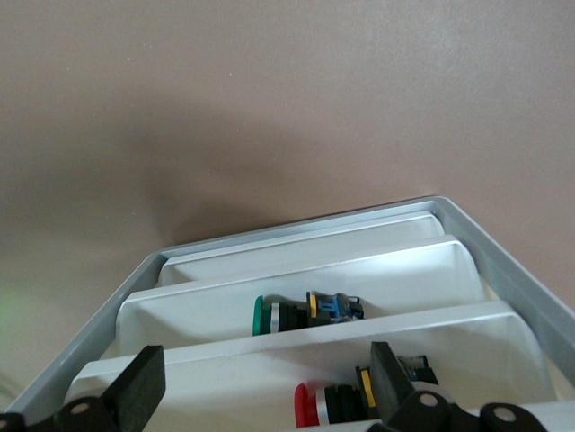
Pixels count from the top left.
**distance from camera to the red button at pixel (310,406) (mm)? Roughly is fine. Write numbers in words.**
One hundred eighty-two millimetres.

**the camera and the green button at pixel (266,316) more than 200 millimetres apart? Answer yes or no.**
Yes.

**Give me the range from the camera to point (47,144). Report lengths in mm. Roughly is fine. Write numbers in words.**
Three hundred twenty millimetres.

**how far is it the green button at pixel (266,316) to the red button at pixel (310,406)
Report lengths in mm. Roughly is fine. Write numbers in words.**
Seventy-two millimetres.

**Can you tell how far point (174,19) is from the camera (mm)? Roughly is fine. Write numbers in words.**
Two hundred seventy millimetres.

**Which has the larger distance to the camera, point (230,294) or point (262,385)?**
Point (230,294).

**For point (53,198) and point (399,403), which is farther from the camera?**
Point (53,198).

